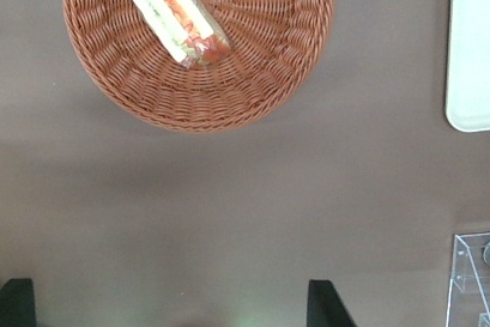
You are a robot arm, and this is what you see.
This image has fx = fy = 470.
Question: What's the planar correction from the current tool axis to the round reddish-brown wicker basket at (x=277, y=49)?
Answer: 0.095 m to the right, then 0.091 m up

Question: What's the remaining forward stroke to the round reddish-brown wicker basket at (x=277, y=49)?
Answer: approximately 0.410 m

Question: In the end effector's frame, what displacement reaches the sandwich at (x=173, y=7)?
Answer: 0.022 m to the left, then 0.130 m up, then 0.323 m forward

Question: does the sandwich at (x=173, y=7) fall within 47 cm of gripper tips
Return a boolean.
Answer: true

